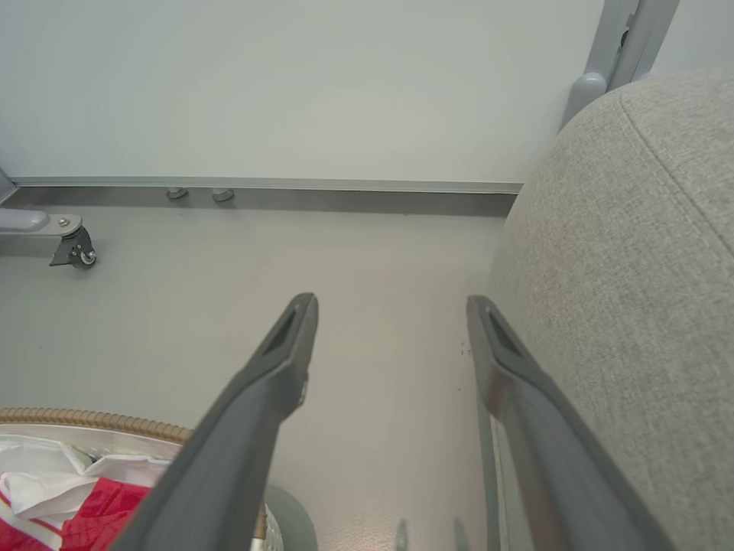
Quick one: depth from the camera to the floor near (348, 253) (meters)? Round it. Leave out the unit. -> 0.59
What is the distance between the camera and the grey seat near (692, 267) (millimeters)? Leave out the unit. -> 127
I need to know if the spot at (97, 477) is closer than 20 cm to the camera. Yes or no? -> No
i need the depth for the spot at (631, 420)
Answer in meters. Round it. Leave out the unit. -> 0.13
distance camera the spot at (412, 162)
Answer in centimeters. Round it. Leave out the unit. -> 55
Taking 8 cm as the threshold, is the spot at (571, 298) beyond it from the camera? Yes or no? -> Yes
